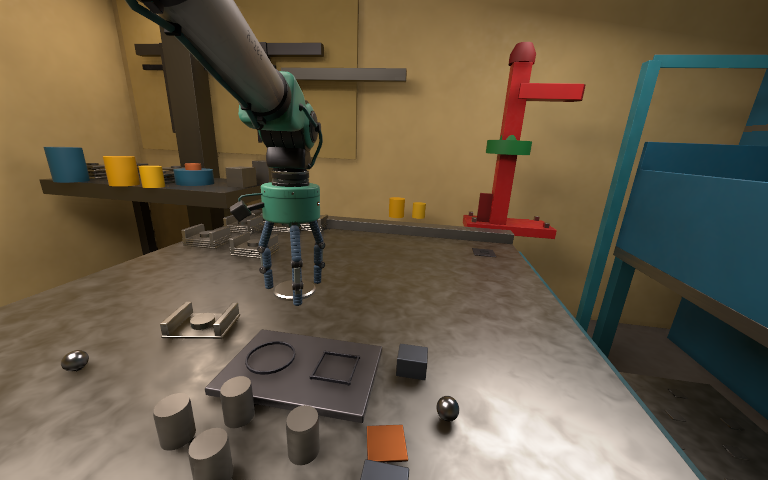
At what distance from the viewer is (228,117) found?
8.581 feet

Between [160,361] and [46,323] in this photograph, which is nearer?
[160,361]

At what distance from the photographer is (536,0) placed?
2.061 metres

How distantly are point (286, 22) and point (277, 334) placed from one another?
2.496 m

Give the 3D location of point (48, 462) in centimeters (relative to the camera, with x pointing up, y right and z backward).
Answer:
(-36.2, -54.6, -49.2)

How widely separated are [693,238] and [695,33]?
164.4 cm

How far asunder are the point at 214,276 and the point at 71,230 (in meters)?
2.189

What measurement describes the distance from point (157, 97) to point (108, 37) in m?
0.553

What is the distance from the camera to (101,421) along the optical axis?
1.857 feet

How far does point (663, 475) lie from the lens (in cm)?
51.4

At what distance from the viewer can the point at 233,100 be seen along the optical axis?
2566mm

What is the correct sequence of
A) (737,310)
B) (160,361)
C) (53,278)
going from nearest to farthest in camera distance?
(160,361), (737,310), (53,278)

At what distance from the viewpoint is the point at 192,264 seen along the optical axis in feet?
4.222

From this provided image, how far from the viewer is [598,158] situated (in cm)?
227.0

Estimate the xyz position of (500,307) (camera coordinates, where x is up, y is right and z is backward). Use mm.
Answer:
(-233, 402, -1044)

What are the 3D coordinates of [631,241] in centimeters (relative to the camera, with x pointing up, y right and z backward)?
(-0.9, 140.6, -171.7)

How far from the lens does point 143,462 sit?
0.498 m

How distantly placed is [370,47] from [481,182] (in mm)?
1353

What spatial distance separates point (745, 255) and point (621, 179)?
768 millimetres

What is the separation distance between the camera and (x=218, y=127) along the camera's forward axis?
8.714 ft

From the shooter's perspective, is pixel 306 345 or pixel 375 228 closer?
pixel 306 345

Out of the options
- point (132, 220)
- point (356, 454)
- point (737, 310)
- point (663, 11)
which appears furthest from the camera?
point (132, 220)

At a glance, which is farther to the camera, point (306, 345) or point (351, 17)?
point (351, 17)
